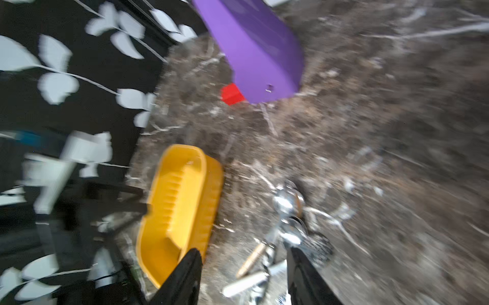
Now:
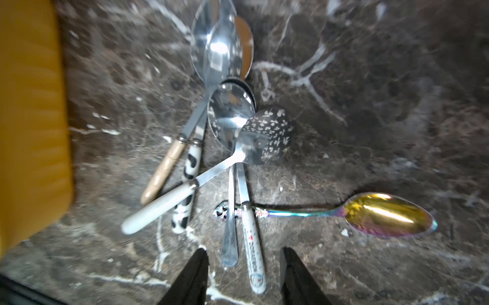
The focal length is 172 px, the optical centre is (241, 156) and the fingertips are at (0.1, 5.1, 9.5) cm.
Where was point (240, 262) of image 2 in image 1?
out of view
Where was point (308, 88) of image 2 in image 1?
[340, 227]
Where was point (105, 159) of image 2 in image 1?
[223, 244]
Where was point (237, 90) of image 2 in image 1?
[294, 222]
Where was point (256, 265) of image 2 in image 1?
out of view
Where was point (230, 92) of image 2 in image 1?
[290, 224]
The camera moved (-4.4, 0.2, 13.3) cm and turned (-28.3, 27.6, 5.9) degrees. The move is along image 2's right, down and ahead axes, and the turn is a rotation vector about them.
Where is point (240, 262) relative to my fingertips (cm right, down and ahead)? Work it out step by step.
Match in image 1: out of view, so can't triangulate
Estimated depth ≈ 17.6 cm
Right of the camera ≈ -0.2 cm
Down from the camera ≈ 10.1 cm
From the fingertips = (right, down, depth) - fingertips = (-0.2, 10.1, 17.6) - (0.1, 5.1, 9.5) = (-0.3, 5.0, 8.1) cm
Would closing now pinch that exact spot? no
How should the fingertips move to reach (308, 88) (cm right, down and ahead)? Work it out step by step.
Match in image 1: (340, 227)
Lens distortion: small
Corrected for the turn = (340, 227) rotated by (28.3, -27.6, -5.9) degrees = (246, 129)
Shift in x = 246 - 308 = -62 px
Pixels from centre = 246 - 241 = 5 px
Depth = (focal length × move right - pixels from centre × move ahead) / shift = (172 × (-4.4) - 5 × 13.3) / (-62) = (-756.8 - 66.5) / (-62) = -823.3 / (-62) = 13.3 cm
Right of the camera ≈ 5.2 cm
Down from the camera ≈ -4.9 cm
From the fingertips = (right, down, depth) - fingertips = (5.2, -4.9, 13.3) - (0.1, 5.1, 9.5) = (5.1, -10.0, 3.8) cm
Would closing now pinch that exact spot? no
